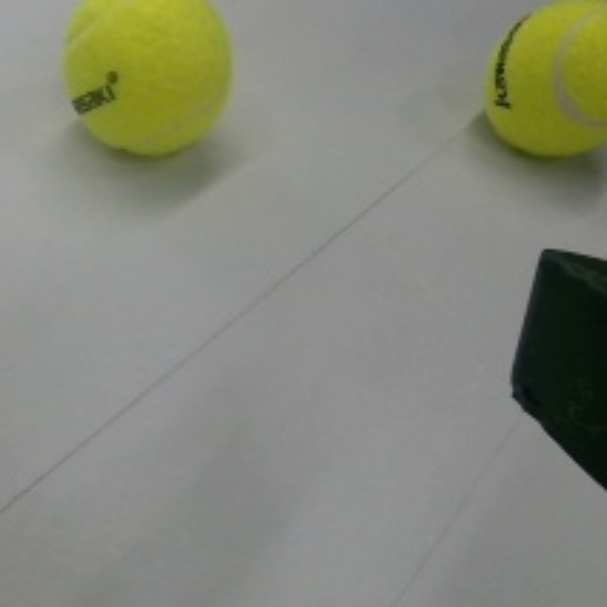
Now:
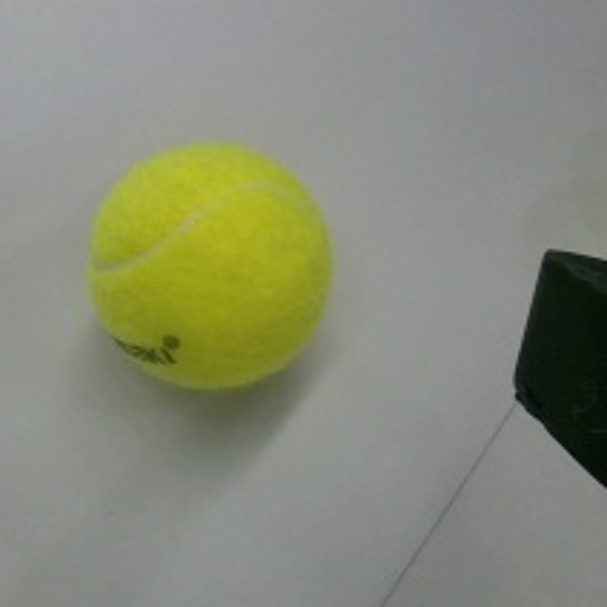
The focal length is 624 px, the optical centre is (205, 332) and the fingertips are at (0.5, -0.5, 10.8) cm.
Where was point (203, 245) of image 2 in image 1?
[134, 6]
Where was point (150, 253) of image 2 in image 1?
[101, 16]
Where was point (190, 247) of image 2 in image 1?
[126, 8]
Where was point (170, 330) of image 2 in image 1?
[111, 66]
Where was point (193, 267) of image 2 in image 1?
[127, 19]
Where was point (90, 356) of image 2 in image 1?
[55, 143]
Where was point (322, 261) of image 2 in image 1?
[219, 41]
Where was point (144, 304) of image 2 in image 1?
[95, 50]
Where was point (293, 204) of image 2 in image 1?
out of view
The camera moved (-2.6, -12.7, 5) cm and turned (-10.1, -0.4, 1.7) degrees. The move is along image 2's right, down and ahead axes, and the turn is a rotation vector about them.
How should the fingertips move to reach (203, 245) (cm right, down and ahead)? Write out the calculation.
Match in image 1: (134, 6)
Lens distortion: small
Corrected for the turn = (134, 6) rotated by (10.1, 0.4, -1.7) degrees = (118, -147)
Parallax in y = -147 - 245 = -392 px
Pixels from centre = -147 - 332 = -479 px
Depth = (focal length * move down - pixels from centre * move ahead) / parallax = (624 * (-12.7) - (-479) * 5) / (-392) = (-7924.8 - (-2395)) / (-392) = -5529.8 / (-392) = 14.1 cm
Right of the camera = (x - centre x) * depth / focal length = (203 - 205) * 14.1 / 624 = 0.0 cm
Down from the camera = (y - centre y) * depth / focal length = (245 - 332) * 14.1 / 624 = -2.0 cm
From the fingertips = (right, down, depth) - fingertips = (0.0, -2.0, 14.1) - (0.5, -0.5, 10.8) = (-0.5, -1.5, 3.3) cm
Between the fingers? no
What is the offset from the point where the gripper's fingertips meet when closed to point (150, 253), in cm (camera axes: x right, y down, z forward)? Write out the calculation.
Match in image 1: (101, 16)
Lens distortion: small
Corrected for the turn = (101, 16) rotated by (10.1, 0.4, -1.7) degrees = (82, -133)
Parallax in y = -133 - 253 = -386 px
Pixels from centre = -133 - 332 = -465 px
Depth = (focal length * move down - pixels from centre * move ahead) / parallax = (624 * (-12.7) - (-465) * 5) / (-386) = (-7924.8 - (-2325)) / (-386) = -5599.8 / (-386) = 14.5 cm
Right of the camera = (x - centre x) * depth / focal length = (150 - 205) * 14.5 / 624 = -1.3 cm
Down from the camera = (y - centre y) * depth / focal length = (253 - 332) * 14.5 / 624 = -1.8 cm
From the fingertips = (right, down, depth) - fingertips = (-1.3, -1.8, 14.5) - (0.5, -0.5, 10.8) = (-1.8, -1.3, 3.7) cm
Between the fingers? no
